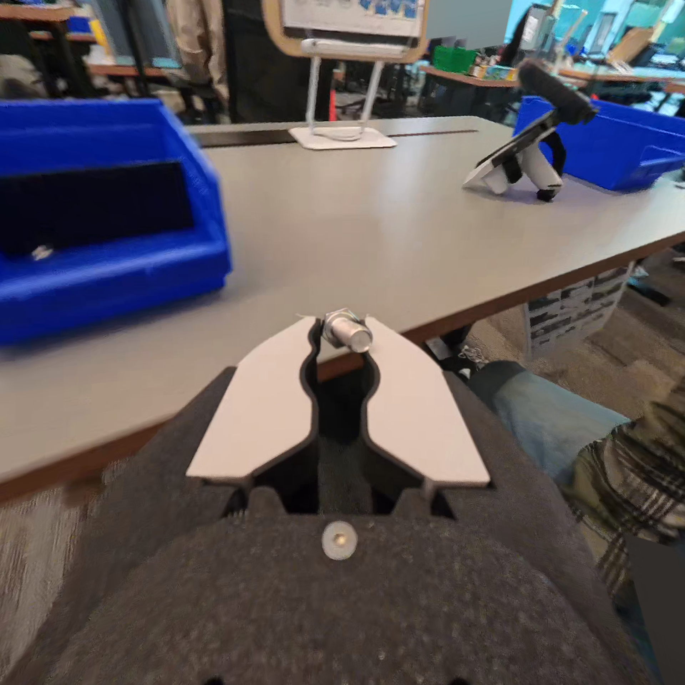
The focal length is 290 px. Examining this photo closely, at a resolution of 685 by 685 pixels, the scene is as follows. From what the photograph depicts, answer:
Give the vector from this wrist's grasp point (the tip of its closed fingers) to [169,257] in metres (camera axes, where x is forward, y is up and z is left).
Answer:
(0.090, 0.059, 0.140)

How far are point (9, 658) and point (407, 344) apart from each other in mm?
1090

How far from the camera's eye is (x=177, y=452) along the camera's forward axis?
0.067 meters

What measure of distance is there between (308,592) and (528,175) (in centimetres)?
65.3

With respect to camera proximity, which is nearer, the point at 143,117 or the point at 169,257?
the point at 169,257

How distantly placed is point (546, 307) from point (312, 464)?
1.001 meters

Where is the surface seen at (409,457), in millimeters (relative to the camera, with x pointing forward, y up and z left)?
(68, -27, -16)

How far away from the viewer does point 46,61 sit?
1.571 meters

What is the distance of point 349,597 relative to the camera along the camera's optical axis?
0.043 meters

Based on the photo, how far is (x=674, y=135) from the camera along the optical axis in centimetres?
58.9

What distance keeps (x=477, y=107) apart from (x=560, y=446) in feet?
11.516

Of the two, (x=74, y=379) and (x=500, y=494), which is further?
(x=74, y=379)

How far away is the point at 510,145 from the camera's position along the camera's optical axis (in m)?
0.466

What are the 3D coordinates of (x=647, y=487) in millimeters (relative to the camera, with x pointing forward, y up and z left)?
(268, -135, -284)

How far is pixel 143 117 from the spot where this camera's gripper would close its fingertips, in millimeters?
443

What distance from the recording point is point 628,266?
0.855 meters

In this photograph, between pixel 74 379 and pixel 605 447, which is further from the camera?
pixel 605 447

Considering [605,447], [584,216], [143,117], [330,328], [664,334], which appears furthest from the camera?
[664,334]

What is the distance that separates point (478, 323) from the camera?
140.4 cm

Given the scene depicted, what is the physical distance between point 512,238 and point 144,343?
0.464 meters

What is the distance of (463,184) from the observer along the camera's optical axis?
541mm

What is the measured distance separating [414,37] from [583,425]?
2.546ft

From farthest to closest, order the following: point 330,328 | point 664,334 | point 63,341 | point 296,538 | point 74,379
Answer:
point 664,334 → point 63,341 → point 74,379 → point 330,328 → point 296,538

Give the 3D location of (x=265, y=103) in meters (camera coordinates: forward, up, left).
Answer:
(1.242, 1.031, 0.332)

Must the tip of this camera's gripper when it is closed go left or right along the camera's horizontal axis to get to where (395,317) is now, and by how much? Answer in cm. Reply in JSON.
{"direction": "right", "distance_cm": 5.2}

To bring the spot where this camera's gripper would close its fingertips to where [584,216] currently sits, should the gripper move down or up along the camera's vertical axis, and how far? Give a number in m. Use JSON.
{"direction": "up", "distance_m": 0.201}

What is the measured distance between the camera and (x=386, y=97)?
4.394 m
